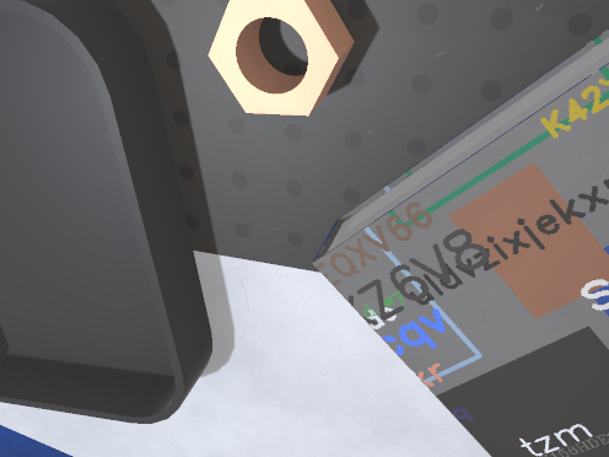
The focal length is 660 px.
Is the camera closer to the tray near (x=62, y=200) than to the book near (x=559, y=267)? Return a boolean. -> false
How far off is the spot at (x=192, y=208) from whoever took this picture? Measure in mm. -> Maybe 277 millimetres.
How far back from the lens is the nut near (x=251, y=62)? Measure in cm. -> Looks like 22.5 centimetres.
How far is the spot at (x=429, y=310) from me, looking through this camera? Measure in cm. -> Somewhere near 22.6 centimetres.
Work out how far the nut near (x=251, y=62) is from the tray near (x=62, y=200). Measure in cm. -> roughly 12.0 centimetres
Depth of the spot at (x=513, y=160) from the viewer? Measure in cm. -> That's 19.1 centimetres.
